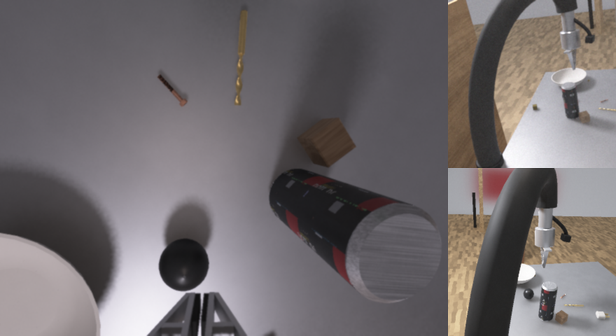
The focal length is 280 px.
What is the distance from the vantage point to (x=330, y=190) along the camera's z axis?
7.09 inches

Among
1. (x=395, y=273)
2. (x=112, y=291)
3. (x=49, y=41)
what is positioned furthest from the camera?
(x=112, y=291)

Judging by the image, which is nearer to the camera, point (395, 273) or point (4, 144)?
point (395, 273)

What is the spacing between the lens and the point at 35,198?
23.5cm

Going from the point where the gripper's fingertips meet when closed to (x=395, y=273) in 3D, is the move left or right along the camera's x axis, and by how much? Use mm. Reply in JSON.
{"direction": "right", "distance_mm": 93}

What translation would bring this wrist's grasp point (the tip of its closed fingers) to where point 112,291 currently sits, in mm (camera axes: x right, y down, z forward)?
(-94, 61, 143)

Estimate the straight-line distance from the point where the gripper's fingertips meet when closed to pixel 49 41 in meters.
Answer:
0.228

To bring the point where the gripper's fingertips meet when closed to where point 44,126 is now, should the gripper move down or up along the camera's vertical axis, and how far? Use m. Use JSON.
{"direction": "up", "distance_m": 0.087}

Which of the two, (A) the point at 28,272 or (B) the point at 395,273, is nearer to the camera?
(B) the point at 395,273

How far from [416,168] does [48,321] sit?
0.379 metres

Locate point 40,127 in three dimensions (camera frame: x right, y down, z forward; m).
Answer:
(-0.150, -0.033, 0.228)

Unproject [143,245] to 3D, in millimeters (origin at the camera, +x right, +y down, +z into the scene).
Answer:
(-74, 71, 253)

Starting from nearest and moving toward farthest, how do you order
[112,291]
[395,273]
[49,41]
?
[395,273] < [49,41] < [112,291]

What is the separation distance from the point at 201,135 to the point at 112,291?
164mm

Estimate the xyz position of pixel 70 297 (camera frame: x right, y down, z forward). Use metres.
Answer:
(-0.135, 0.113, 0.244)

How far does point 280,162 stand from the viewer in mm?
262

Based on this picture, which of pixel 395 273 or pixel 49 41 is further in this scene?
pixel 49 41

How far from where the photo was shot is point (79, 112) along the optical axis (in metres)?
0.231

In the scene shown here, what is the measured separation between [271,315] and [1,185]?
273 mm

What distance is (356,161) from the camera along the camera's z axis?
0.273 meters

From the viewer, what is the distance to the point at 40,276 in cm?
24.0

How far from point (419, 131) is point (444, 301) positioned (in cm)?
19.6

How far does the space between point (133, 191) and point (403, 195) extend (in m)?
0.268

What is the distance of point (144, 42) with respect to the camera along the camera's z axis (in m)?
0.231

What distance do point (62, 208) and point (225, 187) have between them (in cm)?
14.2

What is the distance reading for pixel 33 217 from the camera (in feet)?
0.776

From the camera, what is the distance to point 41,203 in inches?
9.28
